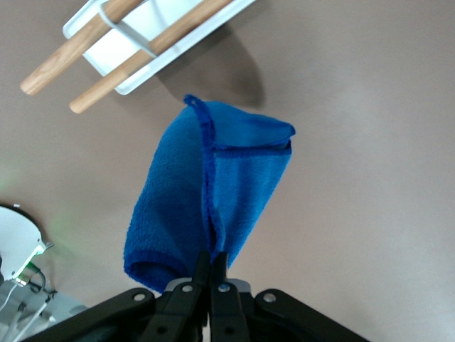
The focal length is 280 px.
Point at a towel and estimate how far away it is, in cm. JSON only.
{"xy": [222, 157], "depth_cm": 21.5}
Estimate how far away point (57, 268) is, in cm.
70.6
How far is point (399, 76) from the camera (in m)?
0.377
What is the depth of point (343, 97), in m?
0.399
